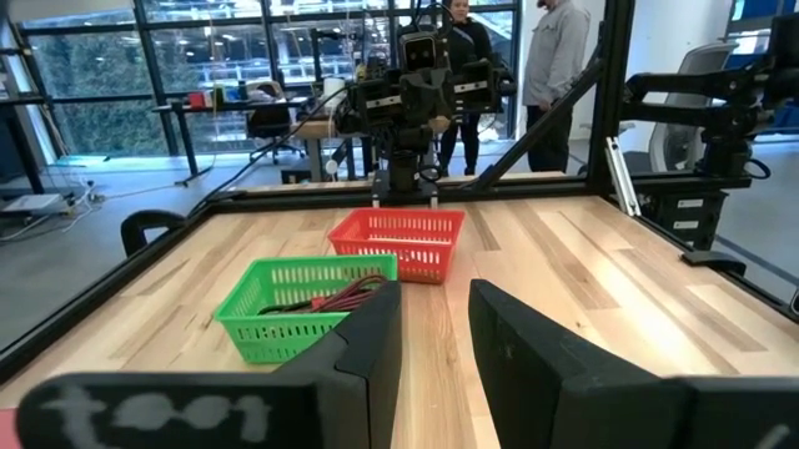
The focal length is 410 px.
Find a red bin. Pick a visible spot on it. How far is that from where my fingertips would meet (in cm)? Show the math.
Where the fingertips would meet: at (440, 299), depth ≈ 11.0 cm
Red bin: at (412, 223), depth ≈ 58.0 cm
Forward = object depth - fingertip depth = 58.0 - 11.0 = 47.0 cm
Right of the fingertips ≈ 0.4 cm
Down from the fingertips ≈ -2.6 cm
Total distance = √(forward² + right² + down²) = √(47.0² + 0.4² + (-2.6)²) = 47.1 cm
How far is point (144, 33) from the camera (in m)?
3.881
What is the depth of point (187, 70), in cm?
397.5
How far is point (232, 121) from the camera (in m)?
3.978
